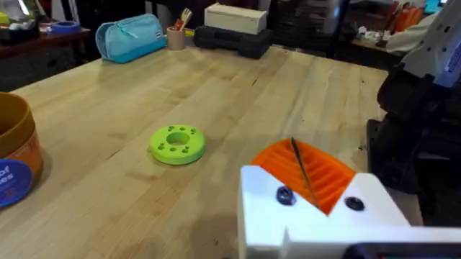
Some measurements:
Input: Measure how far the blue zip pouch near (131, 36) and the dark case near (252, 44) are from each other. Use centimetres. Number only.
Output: 36.2
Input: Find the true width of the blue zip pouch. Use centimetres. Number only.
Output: 10.7
